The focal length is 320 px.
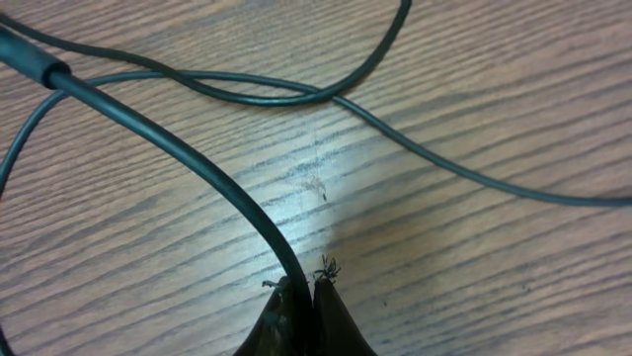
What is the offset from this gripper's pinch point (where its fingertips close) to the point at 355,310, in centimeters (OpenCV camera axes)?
(2.1, 3.1, 6.2)

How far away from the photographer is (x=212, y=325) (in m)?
0.16

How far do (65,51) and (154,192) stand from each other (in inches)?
3.90

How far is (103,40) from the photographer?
0.593ft

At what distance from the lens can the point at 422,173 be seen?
0.16 metres

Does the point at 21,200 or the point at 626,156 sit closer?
the point at 626,156

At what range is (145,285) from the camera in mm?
166

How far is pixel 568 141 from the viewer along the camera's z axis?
155 mm

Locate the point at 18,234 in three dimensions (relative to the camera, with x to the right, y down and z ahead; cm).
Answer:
(-16.2, 3.2, 17.5)

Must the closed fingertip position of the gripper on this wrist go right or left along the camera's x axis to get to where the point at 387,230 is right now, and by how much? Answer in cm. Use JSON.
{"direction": "right", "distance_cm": 3.7}

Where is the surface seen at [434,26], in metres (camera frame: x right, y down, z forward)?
(0.063, -0.078, 0.166)

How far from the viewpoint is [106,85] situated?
17.8 cm

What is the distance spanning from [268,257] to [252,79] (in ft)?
0.30

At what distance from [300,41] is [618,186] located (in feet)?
0.56

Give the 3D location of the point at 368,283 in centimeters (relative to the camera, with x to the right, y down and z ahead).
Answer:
(2.7, 5.2, 15.7)

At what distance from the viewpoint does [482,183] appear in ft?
0.52

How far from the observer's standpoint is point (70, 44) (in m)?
0.18

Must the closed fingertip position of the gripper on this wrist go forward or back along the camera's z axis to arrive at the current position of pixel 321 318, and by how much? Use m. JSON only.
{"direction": "back", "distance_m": 0.027}

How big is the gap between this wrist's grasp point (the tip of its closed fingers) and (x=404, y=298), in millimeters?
79

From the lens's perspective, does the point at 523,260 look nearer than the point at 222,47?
Yes

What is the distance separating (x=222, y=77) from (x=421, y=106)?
0.10m

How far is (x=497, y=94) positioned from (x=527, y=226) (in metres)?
0.07

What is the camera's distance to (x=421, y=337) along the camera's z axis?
15.3 cm

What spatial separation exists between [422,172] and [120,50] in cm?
17.7
